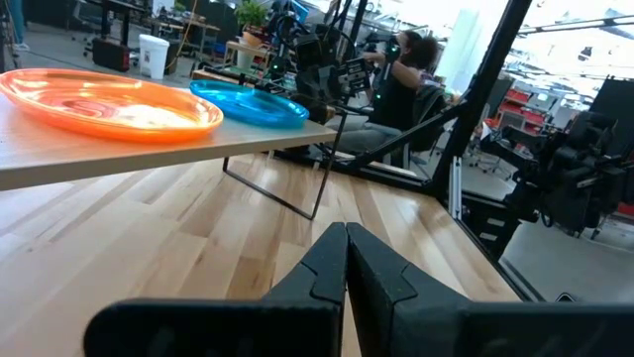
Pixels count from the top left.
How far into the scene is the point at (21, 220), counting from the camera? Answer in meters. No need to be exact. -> 0.34 m
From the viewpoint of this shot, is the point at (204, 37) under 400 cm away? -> no
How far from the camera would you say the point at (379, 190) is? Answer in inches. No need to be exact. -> 29 in
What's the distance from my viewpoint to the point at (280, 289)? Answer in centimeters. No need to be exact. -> 6 cm
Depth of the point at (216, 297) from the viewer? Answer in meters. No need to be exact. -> 0.32 m
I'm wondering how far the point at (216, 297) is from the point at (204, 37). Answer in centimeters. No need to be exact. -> 535 cm
